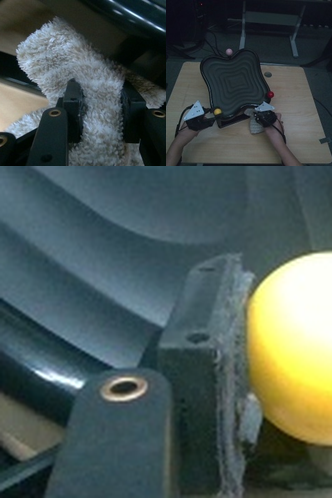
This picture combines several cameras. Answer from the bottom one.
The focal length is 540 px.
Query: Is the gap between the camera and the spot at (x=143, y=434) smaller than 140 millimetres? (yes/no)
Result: yes
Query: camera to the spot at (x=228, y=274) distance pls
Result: roughly 93 millimetres
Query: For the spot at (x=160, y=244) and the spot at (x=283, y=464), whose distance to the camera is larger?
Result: the spot at (x=160, y=244)
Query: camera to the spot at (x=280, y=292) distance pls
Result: roughly 90 millimetres
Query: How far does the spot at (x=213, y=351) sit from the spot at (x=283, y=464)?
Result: roughly 38 millimetres
